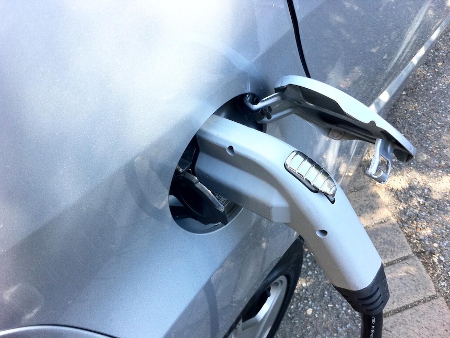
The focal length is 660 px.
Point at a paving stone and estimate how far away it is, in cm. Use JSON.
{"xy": [407, 283], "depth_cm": 121.6}
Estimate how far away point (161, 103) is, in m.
0.605
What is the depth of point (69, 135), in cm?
55.8
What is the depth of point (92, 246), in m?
0.598
